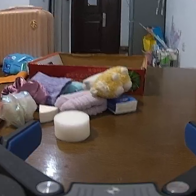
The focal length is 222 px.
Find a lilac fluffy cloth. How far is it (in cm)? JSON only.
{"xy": [81, 103], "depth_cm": 40.8}
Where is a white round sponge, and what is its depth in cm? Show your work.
Pixel: (72, 126)
Edges: (54, 127), (90, 125)
Span in the image = √((90 - 54)² + (127 - 125)²) = 36 px
Real span ≈ 5.7 cm
Distance from the camera = focal length · real span / span in the image = 222 · 5.7 / 36 = 35.2 cm
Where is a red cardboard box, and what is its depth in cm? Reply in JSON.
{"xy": [84, 72], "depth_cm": 56.7}
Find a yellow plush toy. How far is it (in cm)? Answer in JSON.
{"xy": [110, 85], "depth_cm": 42.8}
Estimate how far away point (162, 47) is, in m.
2.646
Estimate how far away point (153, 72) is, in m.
0.833
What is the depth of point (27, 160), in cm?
27.3
